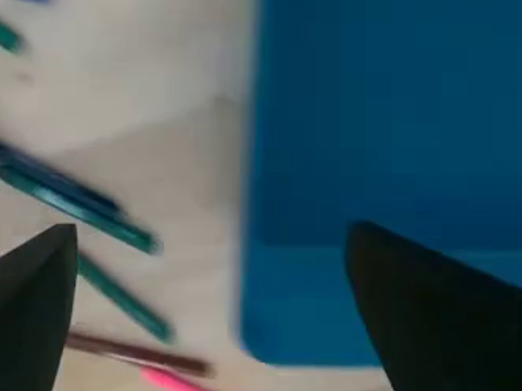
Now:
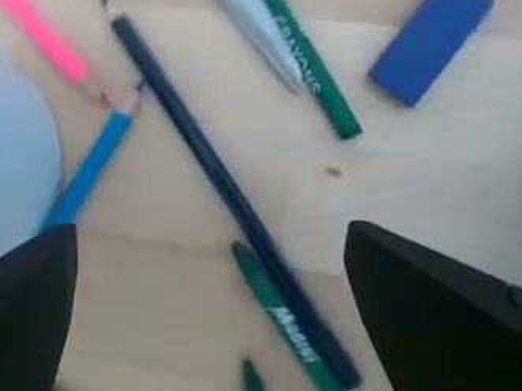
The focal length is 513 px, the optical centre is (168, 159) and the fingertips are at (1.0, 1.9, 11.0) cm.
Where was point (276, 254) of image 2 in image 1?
[22, 152]
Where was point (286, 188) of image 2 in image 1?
out of view
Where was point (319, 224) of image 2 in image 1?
[38, 118]
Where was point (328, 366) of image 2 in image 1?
[94, 212]
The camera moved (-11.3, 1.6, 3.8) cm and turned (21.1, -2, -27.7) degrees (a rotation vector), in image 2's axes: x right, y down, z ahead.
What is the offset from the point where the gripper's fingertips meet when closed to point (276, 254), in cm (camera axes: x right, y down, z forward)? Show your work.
Match in image 1: (22, 152)
Lens distortion: small
Without the rotation = (22, 152) rotated by (-21.1, 2, 27.7) degrees = (10, 273)
Disparity in x = 10 − 276 = -266 px
Pixels from centre = 10 − 168 = -158 px
Depth = (focal length × move right − pixels from centre × move ahead) ÷ disparity = (513 × (-11.3) − (-158) × 3.8) ÷ (-266) = (-5796.9 − (-600.4)) ÷ (-266) = -5196.5 ÷ (-266) = 19.5 cm
Right of the camera = (x − centre x) × depth ÷ focal length = (276 − 168) × 19.5 ÷ 513 = 4.1 cm
Down from the camera = (y − centre y) × depth ÷ focal length = (254 − 159) × 19.5 ÷ 513 = 3.6 cm
From the fingertips = (right, down, depth) − fingertips = (4.1, 3.6, 19.5) − (1.0, 1.9, 11.0) = (3.1, 1.7, 8.5) cm
Would closing now pinch that exact spot? no
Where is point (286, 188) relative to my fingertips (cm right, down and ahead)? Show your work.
Match in image 1: out of view, so can't triangulate
Depth by eye ≈ 19.2 cm
Right of the camera = (x − centre x) × depth ÷ focal length = (286 − 168) × 19.2 ÷ 513 = 4.4 cm
Down from the camera = (y − centre y) × depth ÷ focal length = (188 − 159) × 19.2 ÷ 513 = 1.1 cm
From the fingertips = (right, down, depth) − fingertips = (4.4, 1.1, 19.2) − (1.0, 1.9, 11.0) = (3.4, -0.8, 8.2) cm
Would closing now pinch that exact spot? no
